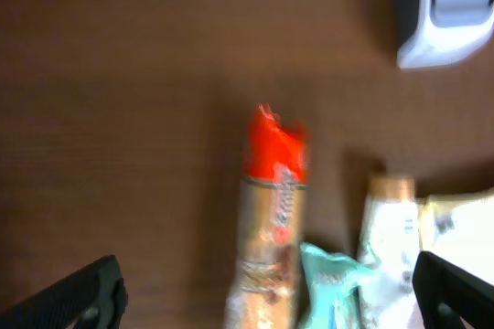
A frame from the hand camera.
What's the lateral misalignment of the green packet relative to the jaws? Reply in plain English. To line the gripper up with the green packet, it needs to move 7.1 cm right.
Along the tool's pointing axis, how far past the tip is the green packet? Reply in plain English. The green packet lies ahead of the gripper tips, along the gripper axis, by 16.6 cm.
